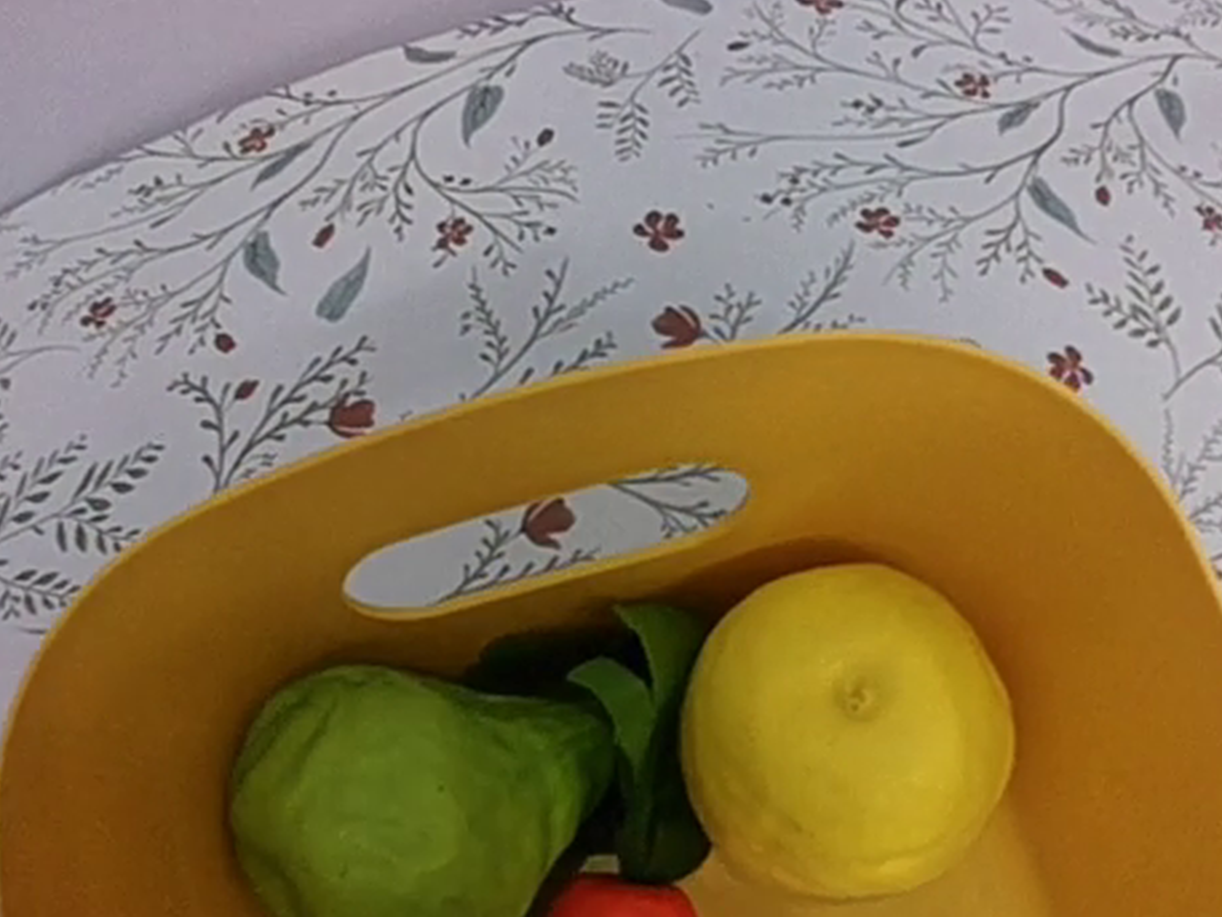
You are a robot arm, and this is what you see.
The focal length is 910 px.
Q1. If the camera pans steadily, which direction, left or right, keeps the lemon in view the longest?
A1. Right.

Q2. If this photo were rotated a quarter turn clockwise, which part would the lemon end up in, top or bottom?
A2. Bottom.

